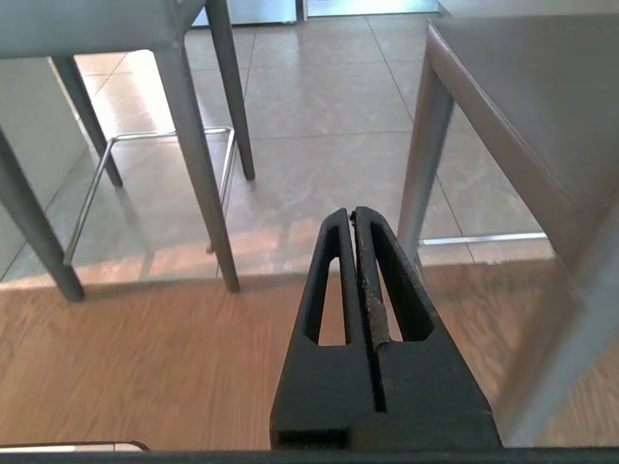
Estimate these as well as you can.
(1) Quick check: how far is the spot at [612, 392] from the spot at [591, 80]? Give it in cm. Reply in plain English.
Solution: Looks like 64.8cm.
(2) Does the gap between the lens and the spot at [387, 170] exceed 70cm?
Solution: Yep
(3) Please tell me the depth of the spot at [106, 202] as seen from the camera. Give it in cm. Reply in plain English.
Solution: The depth is 119.1cm.
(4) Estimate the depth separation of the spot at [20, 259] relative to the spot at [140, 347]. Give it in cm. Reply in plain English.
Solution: 18.3cm behind.
